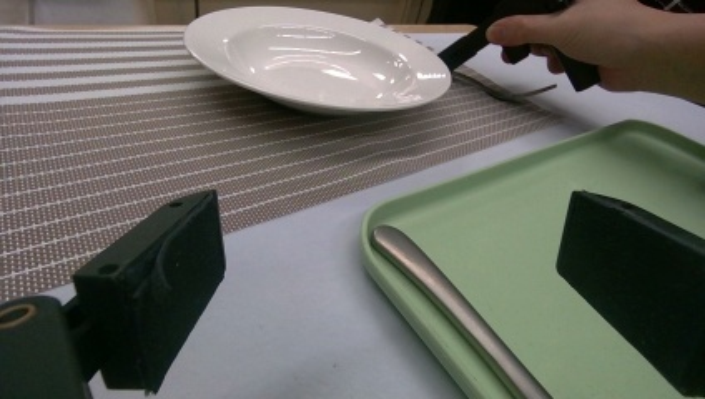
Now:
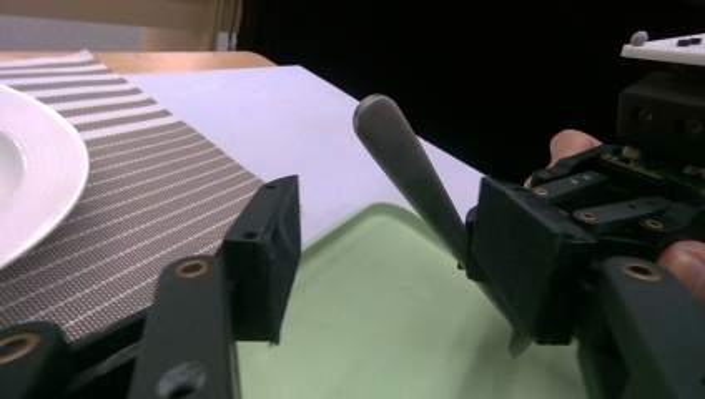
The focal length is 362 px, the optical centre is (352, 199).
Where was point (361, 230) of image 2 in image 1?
[621, 139]
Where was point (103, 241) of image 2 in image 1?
[445, 116]
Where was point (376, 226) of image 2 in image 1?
[628, 140]
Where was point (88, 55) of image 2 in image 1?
[381, 21]
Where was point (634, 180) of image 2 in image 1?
out of view
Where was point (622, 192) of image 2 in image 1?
out of view
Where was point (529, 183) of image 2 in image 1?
moved
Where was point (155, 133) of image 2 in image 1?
hidden
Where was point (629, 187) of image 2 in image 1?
out of view
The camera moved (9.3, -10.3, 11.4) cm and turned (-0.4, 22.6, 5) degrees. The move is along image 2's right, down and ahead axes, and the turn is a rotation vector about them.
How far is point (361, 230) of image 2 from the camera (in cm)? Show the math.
In image 1: (621, 139)
Lens distortion: small
Corrected for the turn = (621, 139) rotated by (0.4, -22.6, -5) degrees = (438, 133)
Disparity in y = 133 - 230 = -97 px
Pixels from centre = 133 - 199 = -66 px
Depth = (focal length × move down - pixels from centre × move ahead) / disparity = (362 × (-10.3) - (-66) × 11.4) / (-97) = (-3728.6 - (-752.4)) / (-97) = -2976.2 / (-97) = 30.7 cm
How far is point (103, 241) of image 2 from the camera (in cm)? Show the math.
In image 1: (445, 116)
Lens distortion: small
Corrected for the turn = (445, 116) rotated by (0.4, -22.6, -5) degrees = (293, 113)
Disparity in x = 293 - 103 = 190 px
Pixels from centre = 293 - 352 = -59 px
Depth = (focal length × move right - pixels from centre × move ahead) / disparity = (362 × 9.3 - (-59) × 11.4) / 190 = (3366.6 - (-672.6)) / 190 = 4039.2 / 190 = 21.3 cm
